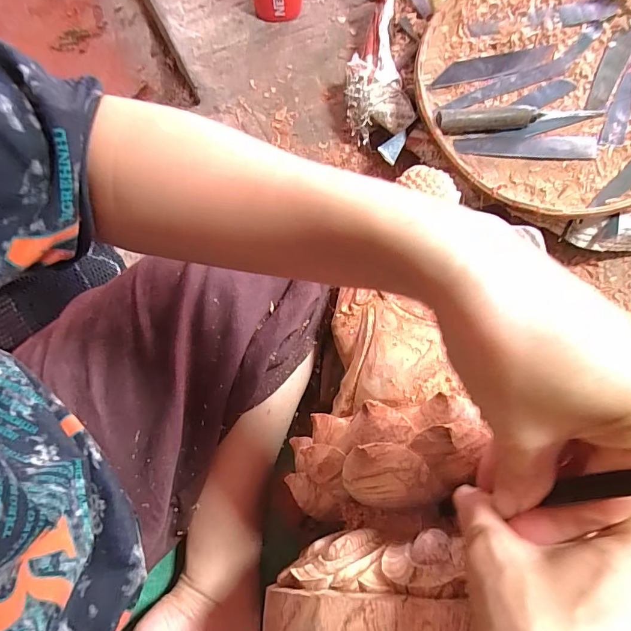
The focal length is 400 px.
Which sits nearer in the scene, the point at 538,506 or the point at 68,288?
the point at 538,506

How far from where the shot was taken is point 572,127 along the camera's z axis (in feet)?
1.38

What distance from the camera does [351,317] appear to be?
0.31 m

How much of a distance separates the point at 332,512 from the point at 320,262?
0.578ft

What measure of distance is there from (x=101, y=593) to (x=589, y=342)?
0.31 meters

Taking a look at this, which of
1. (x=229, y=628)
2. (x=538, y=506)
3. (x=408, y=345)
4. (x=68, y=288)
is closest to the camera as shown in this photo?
(x=538, y=506)

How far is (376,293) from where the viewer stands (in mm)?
305

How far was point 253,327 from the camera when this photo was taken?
31.4cm

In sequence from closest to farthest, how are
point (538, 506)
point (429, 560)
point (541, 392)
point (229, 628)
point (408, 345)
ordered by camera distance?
point (541, 392)
point (538, 506)
point (429, 560)
point (408, 345)
point (229, 628)

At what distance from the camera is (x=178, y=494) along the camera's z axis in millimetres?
322

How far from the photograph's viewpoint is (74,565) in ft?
0.77

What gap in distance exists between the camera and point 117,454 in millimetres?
308

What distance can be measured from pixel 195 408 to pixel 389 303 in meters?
0.17

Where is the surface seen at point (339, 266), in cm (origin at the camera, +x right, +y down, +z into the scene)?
(0.9, -1.9, 15.6)

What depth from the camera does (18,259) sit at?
193 mm

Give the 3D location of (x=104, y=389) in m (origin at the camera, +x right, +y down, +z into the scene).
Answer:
(-0.162, 0.058, 0.312)

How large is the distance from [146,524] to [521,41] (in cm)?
59.5

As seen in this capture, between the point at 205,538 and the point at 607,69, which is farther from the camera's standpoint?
the point at 607,69

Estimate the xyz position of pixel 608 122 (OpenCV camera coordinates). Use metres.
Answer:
(0.306, -0.201, 0.417)

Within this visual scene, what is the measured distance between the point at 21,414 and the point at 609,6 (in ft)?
2.28

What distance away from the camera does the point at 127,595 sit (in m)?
0.25

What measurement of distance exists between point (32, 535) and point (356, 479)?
0.16 metres

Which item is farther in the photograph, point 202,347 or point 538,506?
point 202,347
